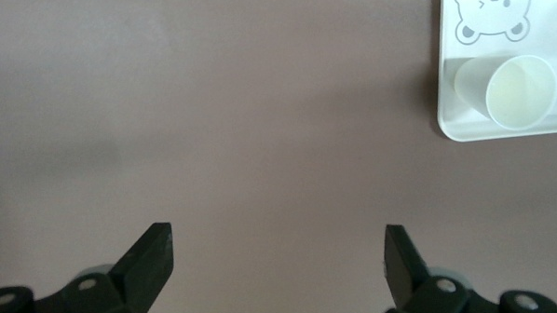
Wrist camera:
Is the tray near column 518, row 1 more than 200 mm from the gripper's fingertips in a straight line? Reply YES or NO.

YES

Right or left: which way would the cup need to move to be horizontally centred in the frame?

left

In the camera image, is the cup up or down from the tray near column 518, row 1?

down

